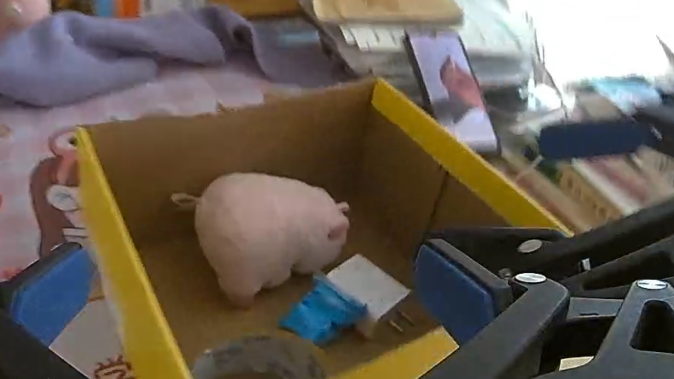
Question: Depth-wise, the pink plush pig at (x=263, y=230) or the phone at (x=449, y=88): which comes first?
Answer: The pink plush pig

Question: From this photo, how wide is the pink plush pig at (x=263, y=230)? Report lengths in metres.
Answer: About 0.096 m

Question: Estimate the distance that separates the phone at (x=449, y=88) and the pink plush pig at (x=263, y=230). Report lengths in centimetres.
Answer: About 32.6 cm

